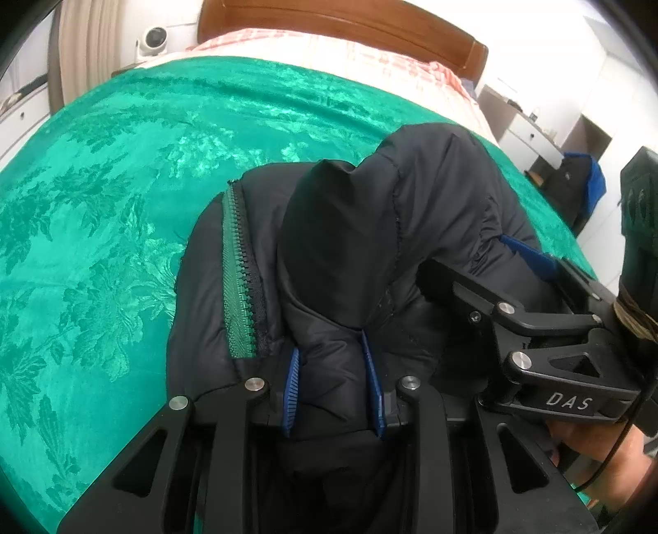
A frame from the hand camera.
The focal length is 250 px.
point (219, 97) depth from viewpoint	331 mm
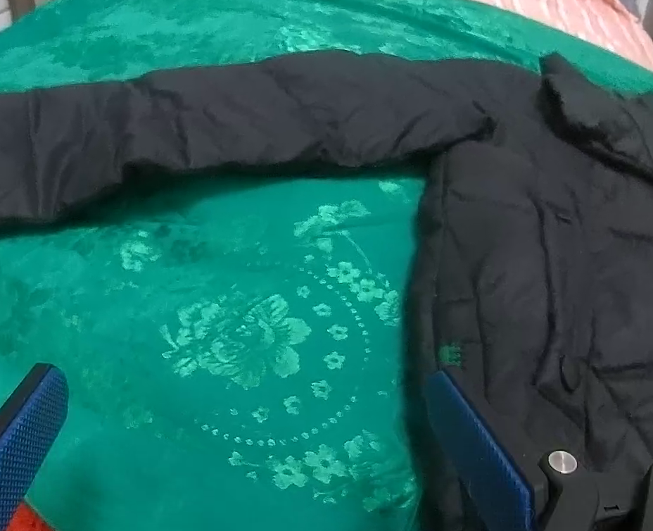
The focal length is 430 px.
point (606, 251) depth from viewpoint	215 mm
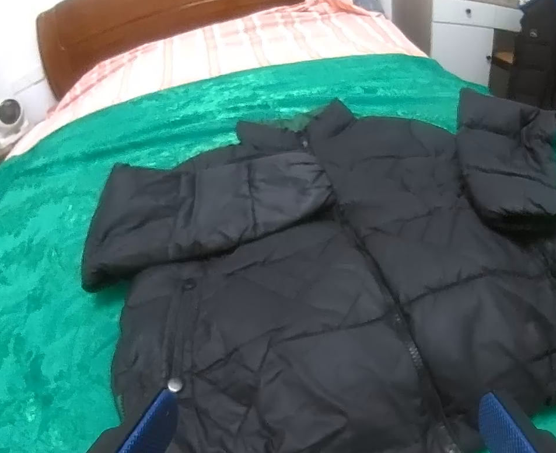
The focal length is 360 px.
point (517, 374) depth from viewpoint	220 mm
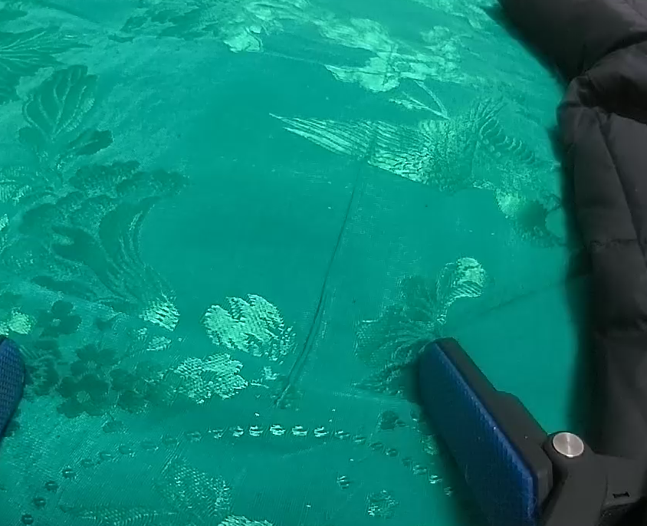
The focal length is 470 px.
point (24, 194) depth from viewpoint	111 mm
